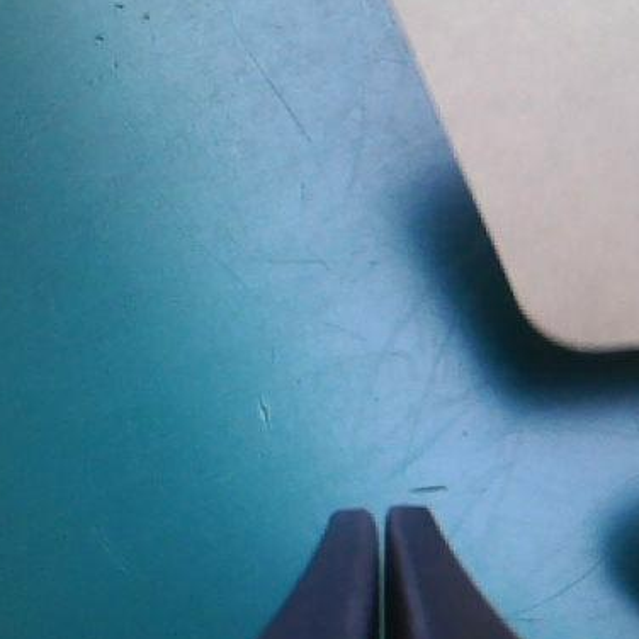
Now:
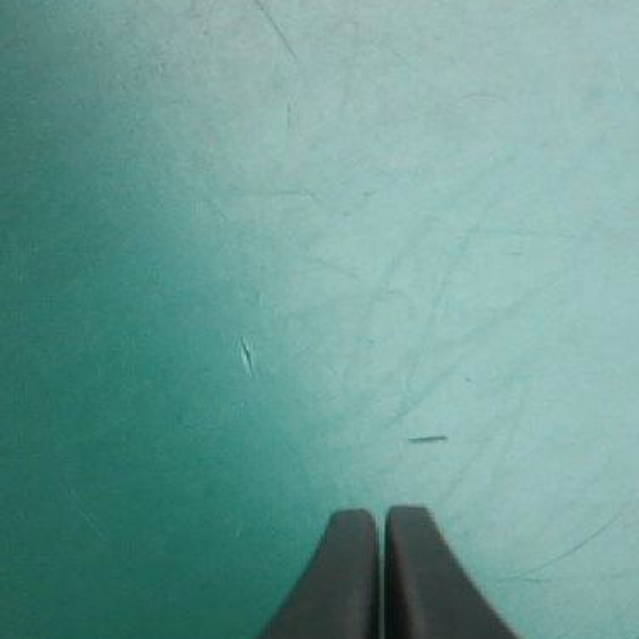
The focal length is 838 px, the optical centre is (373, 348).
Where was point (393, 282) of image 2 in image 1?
[397, 344]
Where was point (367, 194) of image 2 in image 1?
[373, 264]
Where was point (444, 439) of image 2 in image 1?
[444, 489]
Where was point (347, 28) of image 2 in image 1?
[355, 112]
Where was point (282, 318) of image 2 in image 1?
[296, 377]
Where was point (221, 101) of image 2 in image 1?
[241, 178]
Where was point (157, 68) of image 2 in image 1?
[183, 149]
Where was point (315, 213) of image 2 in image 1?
[326, 280]
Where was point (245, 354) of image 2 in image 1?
[262, 410]
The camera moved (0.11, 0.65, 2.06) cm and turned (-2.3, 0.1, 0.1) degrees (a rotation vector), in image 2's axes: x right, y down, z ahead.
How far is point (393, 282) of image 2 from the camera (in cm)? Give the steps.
Match in image 1: (397, 344)
Lens distortion: small
With the camera's turn undone = (397, 344) rotated by (2.3, -0.1, -0.1) degrees = (396, 310)
Parallax in y = 310 - 282 = 28 px
Pixels from centre = 310 - 348 = -38 px
Depth = (focal length * move down - pixels from centre * move ahead) / parallax = (838 * 0.65 - (-38) * 2.06) / 28 = (544.7 - (-78.28)) / 28 = 622.98 / 28 = 22.2 cm
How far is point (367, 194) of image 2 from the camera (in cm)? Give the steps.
Match in image 1: (373, 264)
Lens distortion: small
With the camera's turn undone = (373, 264) rotated by (2.3, -0.1, -0.1) degrees = (371, 230)
Parallax in y = 230 - 194 = 36 px
Pixels from centre = 230 - 348 = -118 px
Depth = (focal length * move down - pixels from centre * move ahead) / parallax = (838 * 0.65 - (-118) * 2.06) / 36 = (544.7 - (-243.08)) / 36 = 787.78 / 36 = 21.9 cm
